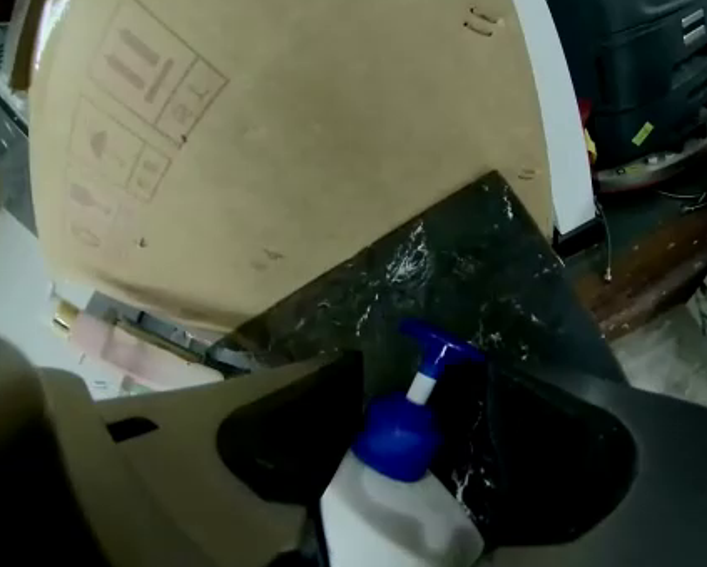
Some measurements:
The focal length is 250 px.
Prompt: depth from camera for point column 251, row 280
Response: ~25.5 centimeters.

Prompt: which is deeper the black marble countertop at pixel column 443, row 265 or the cardboard sheet at pixel column 269, row 54
Response: The black marble countertop.

Prompt: Depth to point column 249, row 253, please.
Response: ~21.7 centimeters.

Prompt: In terms of distance to the camera, which is greater: point column 291, row 62 or point column 251, row 181?
Response: Point column 251, row 181.

Prompt: For my depth test, please say which of point column 455, row 104 and point column 256, row 251 is the farther object.
Response: Point column 256, row 251.

Prompt: What's the camera's distance to point column 498, row 288?
Response: ~11.5 centimeters.

